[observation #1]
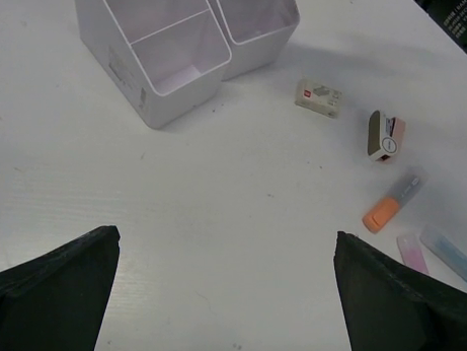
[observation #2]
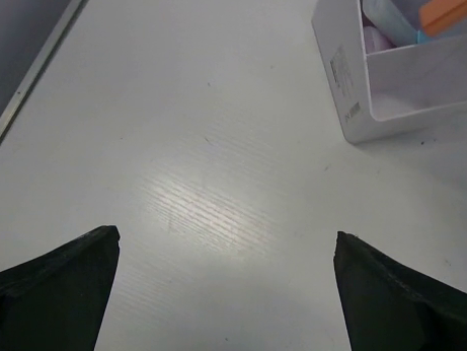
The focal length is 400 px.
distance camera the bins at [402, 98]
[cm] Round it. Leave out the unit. 38
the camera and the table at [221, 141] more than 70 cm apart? no
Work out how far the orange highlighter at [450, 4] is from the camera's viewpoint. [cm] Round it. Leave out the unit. 25
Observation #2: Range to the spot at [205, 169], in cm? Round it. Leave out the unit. 38
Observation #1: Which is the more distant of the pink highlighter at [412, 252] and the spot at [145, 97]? pink highlighter at [412, 252]
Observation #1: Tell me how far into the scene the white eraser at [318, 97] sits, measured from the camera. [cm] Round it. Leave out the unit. 49
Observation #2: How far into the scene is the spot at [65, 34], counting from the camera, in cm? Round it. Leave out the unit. 41
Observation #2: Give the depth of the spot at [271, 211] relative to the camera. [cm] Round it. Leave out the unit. 37
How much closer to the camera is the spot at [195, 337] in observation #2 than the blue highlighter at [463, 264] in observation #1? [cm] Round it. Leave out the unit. 12
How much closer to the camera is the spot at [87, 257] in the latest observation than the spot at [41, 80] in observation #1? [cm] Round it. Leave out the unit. 30
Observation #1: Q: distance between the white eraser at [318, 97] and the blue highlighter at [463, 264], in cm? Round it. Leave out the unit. 26
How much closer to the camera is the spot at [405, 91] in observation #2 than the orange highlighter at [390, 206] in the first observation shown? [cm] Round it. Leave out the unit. 7
